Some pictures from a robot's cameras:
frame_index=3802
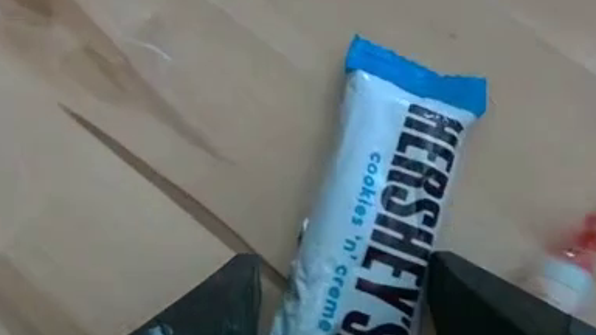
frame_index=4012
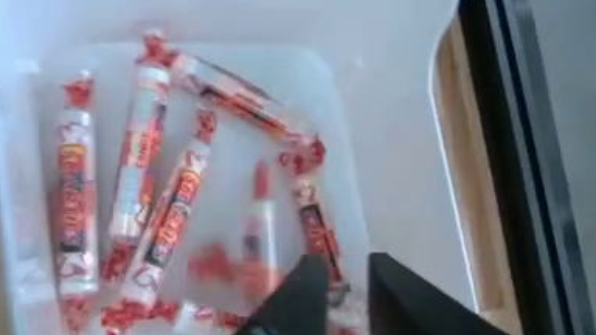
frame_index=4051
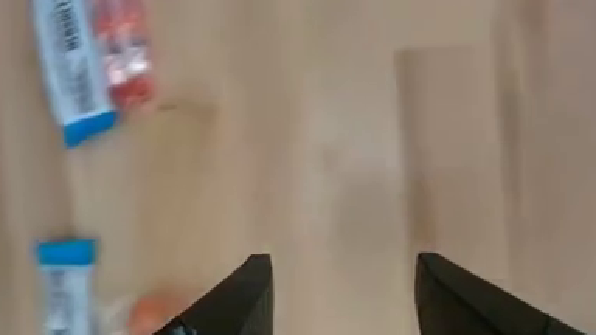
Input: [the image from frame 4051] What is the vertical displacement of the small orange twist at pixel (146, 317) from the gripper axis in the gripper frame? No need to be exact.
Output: Down: 96 millimeters
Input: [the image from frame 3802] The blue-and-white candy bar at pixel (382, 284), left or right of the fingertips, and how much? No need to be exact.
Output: Right: 4 millimeters
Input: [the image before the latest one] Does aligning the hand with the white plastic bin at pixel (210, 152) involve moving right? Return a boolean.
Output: False
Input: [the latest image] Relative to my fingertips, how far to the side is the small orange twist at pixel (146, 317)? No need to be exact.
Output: Left: 95 millimeters
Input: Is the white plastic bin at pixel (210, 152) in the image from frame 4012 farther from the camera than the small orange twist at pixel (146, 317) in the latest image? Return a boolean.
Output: False
